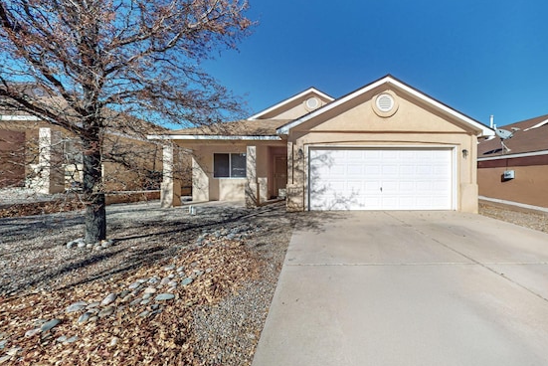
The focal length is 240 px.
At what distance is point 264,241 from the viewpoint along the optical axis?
5369mm

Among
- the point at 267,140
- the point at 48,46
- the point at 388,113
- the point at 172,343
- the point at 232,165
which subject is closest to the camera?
the point at 172,343

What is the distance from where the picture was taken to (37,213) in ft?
27.5

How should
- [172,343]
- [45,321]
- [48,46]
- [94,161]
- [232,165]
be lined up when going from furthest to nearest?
[232,165] > [94,161] > [48,46] > [45,321] > [172,343]

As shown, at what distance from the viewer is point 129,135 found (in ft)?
15.6

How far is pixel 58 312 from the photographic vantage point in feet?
9.57

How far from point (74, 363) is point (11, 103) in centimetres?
391

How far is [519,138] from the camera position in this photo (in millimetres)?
11736

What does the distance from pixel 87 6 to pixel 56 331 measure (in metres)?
4.56

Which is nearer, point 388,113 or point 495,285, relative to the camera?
point 495,285

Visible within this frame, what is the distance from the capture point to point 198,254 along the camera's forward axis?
4.54m

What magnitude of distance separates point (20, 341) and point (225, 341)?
1.95m

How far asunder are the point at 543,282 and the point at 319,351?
3.55m

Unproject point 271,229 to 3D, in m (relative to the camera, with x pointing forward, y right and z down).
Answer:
(6.41, -0.04, 1.23)

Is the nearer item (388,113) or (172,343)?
(172,343)

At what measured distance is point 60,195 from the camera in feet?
16.0

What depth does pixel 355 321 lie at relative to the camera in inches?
98.8

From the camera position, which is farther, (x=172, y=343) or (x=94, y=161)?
(x=94, y=161)

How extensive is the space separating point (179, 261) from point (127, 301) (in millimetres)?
1228

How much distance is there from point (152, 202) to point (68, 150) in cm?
776

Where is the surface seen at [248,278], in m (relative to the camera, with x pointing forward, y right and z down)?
(3.55, -0.36, 1.41)

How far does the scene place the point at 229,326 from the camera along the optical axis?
2.52 meters

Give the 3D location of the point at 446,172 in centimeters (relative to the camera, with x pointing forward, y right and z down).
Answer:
(844, 648, -40)
